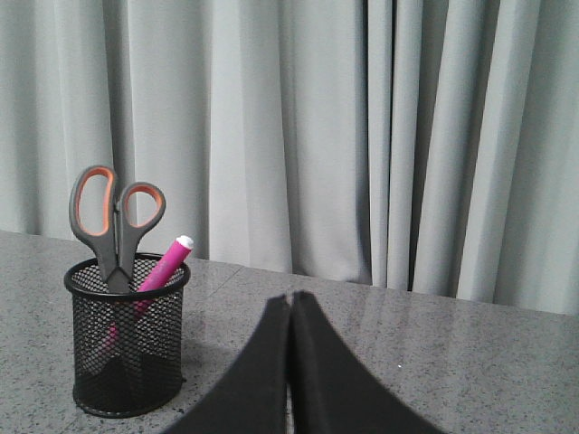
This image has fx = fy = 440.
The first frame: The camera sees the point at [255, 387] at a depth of 72 mm.
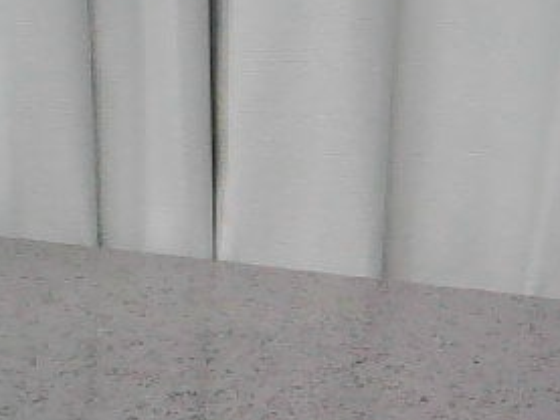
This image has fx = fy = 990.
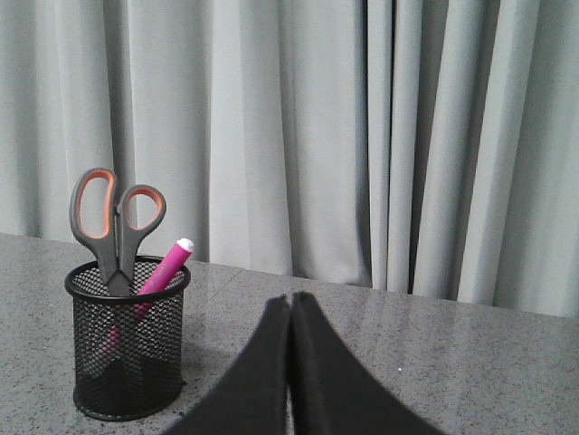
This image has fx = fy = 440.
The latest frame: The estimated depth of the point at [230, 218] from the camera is 653 mm.
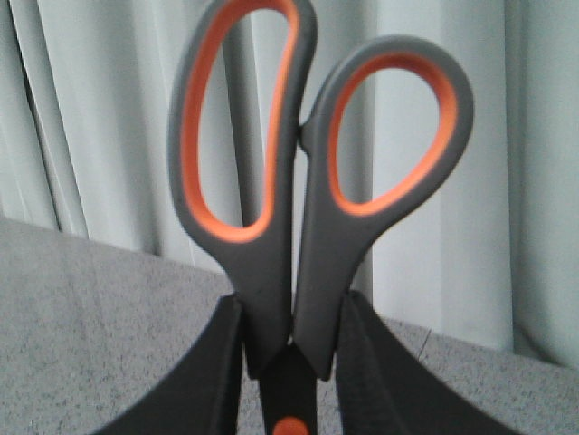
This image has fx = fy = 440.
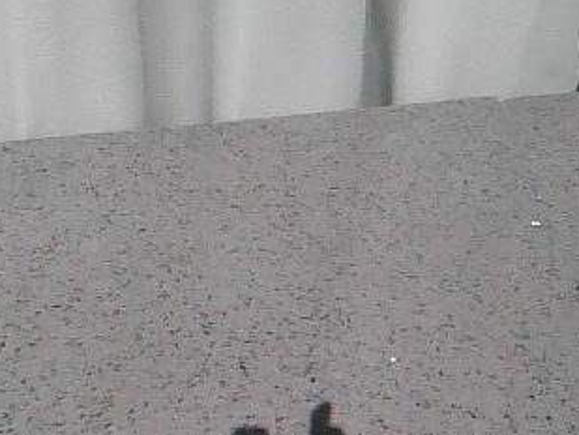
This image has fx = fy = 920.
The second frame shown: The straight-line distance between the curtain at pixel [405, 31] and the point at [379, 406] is 262 mm.
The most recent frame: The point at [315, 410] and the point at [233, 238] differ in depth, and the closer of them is the point at [315, 410].
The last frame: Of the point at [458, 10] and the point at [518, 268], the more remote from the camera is the point at [458, 10].
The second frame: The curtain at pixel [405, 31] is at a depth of 623 mm.
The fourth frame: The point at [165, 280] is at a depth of 519 mm.
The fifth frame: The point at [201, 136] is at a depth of 521 mm.
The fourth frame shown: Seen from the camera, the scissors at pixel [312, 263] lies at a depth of 106 mm.
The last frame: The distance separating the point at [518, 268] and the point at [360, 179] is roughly 100 mm.
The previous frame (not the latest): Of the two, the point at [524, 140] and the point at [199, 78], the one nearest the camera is the point at [199, 78].
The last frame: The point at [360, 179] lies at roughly 501 mm from the camera.
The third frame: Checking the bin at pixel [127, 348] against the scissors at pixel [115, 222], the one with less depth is the bin.
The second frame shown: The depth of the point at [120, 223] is 662 mm.
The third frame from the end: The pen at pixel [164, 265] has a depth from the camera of 359 mm.
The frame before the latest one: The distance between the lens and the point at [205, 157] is 491 mm.
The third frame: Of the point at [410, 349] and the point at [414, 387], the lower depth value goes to the point at [414, 387].
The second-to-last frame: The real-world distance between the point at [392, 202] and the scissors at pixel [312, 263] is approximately 24 mm.
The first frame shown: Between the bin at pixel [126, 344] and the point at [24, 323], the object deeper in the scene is the point at [24, 323].
